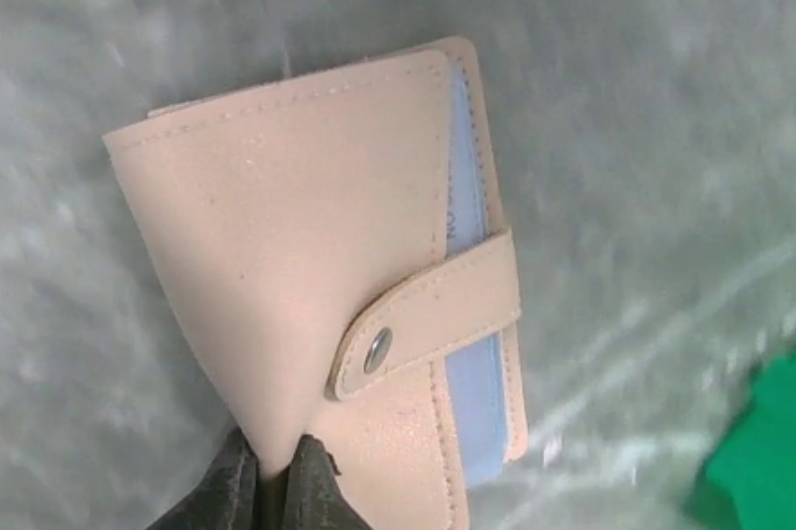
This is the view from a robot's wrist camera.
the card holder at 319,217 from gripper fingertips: 5.0 cm
